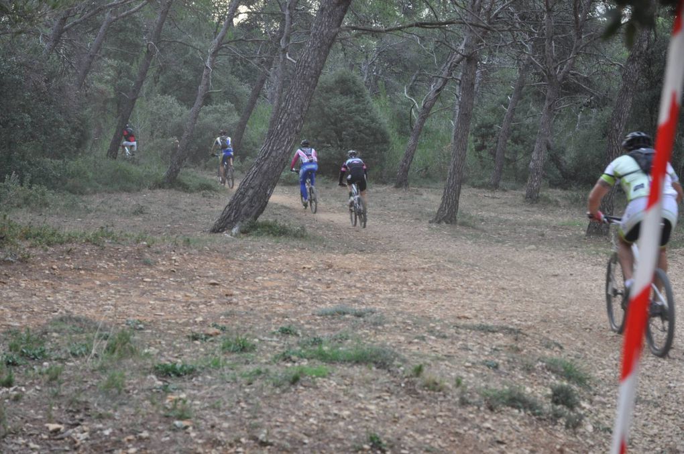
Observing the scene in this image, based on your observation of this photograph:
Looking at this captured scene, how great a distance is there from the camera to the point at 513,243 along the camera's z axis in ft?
57.0

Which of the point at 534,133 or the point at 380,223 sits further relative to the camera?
the point at 534,133

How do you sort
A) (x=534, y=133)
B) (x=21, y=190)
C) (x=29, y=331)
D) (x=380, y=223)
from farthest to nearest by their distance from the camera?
(x=534, y=133)
(x=380, y=223)
(x=21, y=190)
(x=29, y=331)

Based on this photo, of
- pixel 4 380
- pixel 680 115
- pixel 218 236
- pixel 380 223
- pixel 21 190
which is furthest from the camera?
pixel 680 115

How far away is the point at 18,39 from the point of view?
1883cm

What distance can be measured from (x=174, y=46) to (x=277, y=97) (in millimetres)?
18636

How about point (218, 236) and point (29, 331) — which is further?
point (218, 236)

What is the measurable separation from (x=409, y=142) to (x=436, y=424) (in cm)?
2605

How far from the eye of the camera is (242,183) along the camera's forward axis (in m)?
14.2

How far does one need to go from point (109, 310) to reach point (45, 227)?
13.2 ft

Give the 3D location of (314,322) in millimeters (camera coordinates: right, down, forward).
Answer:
(-264, 933, 7363)

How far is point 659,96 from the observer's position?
1007 inches

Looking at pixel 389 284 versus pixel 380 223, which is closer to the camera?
pixel 389 284

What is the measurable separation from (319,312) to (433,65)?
129ft

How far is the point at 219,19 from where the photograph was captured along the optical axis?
25734mm

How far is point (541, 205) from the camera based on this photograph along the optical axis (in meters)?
27.5

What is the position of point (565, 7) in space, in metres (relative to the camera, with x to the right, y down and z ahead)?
(6.94, -6.81, 23.50)

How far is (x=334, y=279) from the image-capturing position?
34.6 feet

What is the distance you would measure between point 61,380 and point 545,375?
12.6 ft

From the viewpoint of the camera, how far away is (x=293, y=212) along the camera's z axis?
67.4 feet

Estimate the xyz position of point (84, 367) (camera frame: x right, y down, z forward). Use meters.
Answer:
(-1.75, 0.96, 5.15)

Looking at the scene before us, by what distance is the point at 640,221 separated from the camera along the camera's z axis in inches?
276

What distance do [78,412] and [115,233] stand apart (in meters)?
7.29
